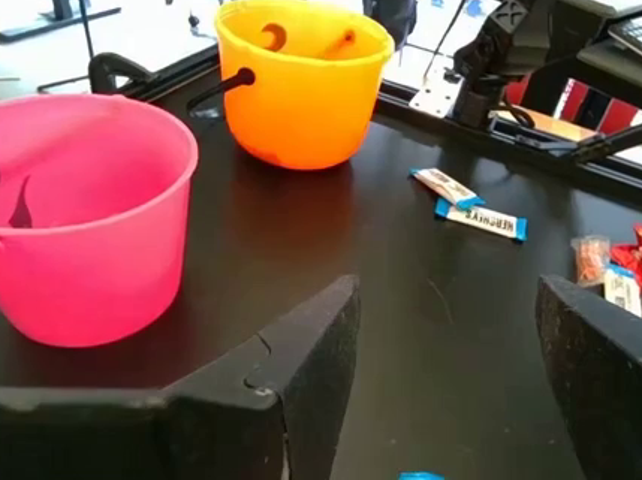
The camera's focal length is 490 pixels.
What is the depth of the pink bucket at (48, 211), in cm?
32.5
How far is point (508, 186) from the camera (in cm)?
57.1
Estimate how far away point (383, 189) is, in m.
0.52
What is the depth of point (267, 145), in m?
0.48
